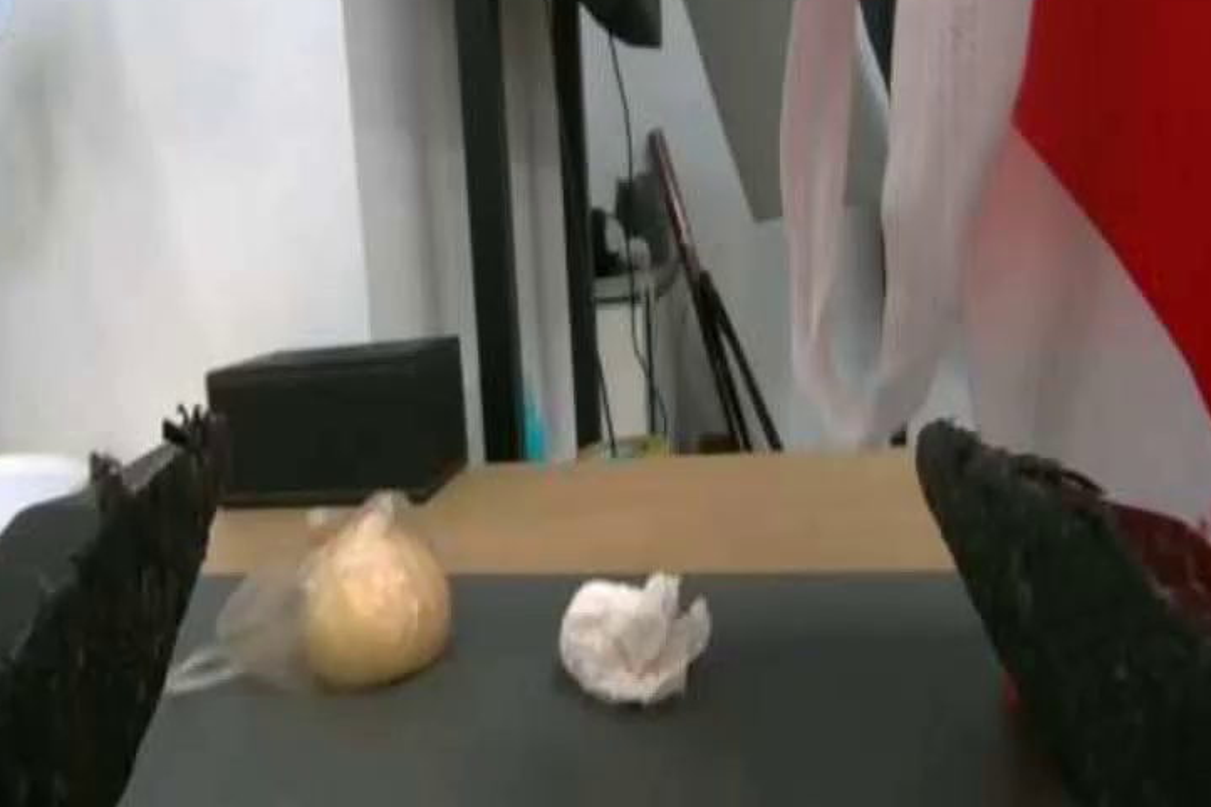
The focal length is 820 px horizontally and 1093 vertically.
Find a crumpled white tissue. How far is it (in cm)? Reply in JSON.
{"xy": [634, 641], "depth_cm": 34.8}
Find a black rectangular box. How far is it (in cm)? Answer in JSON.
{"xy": [341, 418], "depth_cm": 66.9}
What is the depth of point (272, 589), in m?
0.399
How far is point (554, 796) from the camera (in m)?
0.304
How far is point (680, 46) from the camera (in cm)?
255.5
